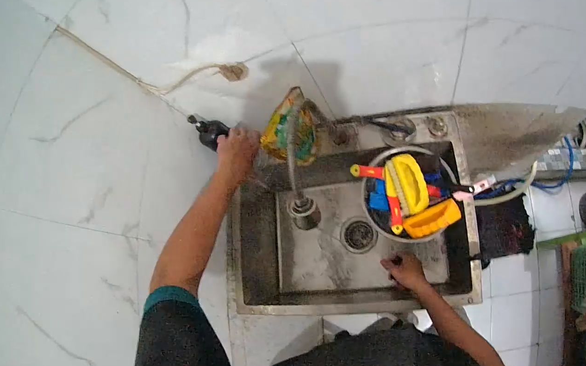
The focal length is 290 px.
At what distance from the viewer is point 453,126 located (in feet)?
1.94

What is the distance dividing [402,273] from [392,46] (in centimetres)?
45.2

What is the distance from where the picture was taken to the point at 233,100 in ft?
1.99

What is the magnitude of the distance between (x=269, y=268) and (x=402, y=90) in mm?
592

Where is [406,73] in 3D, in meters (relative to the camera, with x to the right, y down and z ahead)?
(0.221, -0.232, 0.517)

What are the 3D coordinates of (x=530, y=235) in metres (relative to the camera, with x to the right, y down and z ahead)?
(1.128, 0.201, 0.989)

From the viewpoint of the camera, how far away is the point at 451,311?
40.6 cm

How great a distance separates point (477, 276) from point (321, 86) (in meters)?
0.53

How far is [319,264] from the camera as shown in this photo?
2.766 ft

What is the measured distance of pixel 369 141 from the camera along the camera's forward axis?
25.72 inches

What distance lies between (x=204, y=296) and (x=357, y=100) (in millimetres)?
583

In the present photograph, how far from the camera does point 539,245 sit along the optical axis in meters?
0.96

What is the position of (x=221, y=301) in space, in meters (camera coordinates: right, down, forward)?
(-0.187, 0.289, 0.656)

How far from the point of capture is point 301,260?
0.89 m

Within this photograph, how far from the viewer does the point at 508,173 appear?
38.67 inches

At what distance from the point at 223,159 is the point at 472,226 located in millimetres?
527

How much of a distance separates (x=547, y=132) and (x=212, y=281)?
1.08 meters

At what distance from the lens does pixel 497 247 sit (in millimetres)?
1045
